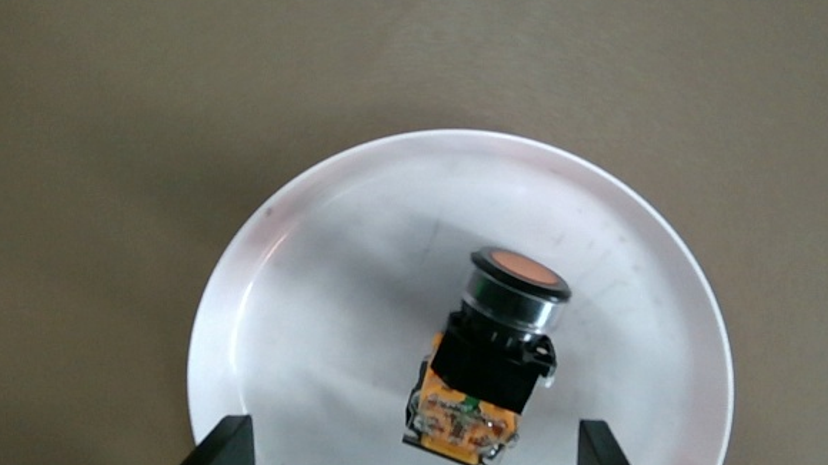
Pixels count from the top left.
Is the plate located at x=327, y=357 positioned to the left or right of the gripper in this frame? Left
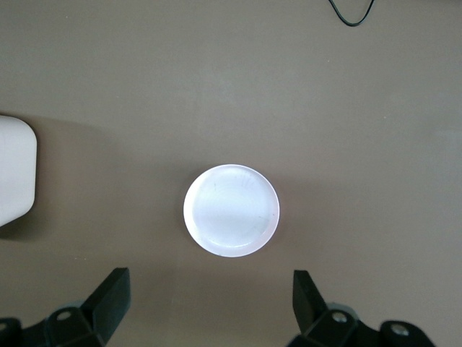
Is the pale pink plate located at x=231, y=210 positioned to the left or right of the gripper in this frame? Right
